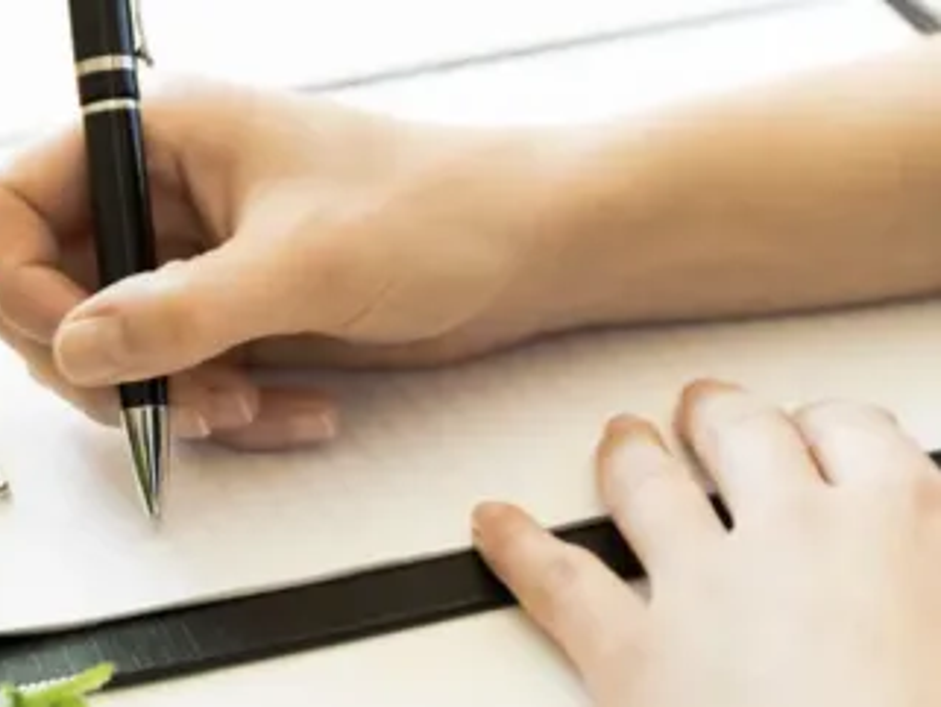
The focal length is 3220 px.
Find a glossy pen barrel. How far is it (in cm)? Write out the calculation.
Position in the image: (121, 212)
Edges: (109, 110), (142, 403)
Apparent span = √((142 − 109)² + (403 − 110)²) = 295 px
Actual span ≈ 6.8 cm
Depth = focal length × actual span ÷ apparent span = 3220 × 6.8 ÷ 295 = 74.2 cm
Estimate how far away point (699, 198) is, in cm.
77.1
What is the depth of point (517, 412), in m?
0.742
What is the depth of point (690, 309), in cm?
76.9
